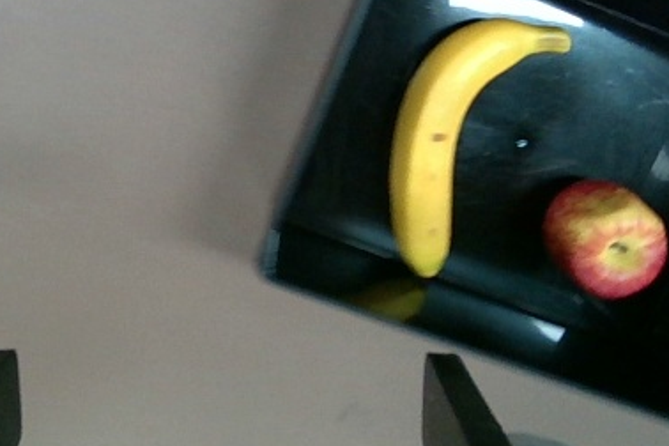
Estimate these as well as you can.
Sliding the apple at [602, 232] straight sideways in the image until it meets the banana at [476, 52], which direction would it travel: right or left?
A: left
B: right
A
If the apple at [602, 232] and the banana at [476, 52] were packed in a box in reverse order from how the photo shows them, which side would the apple at [602, 232] be on, right or left?
A: left
B: right
A
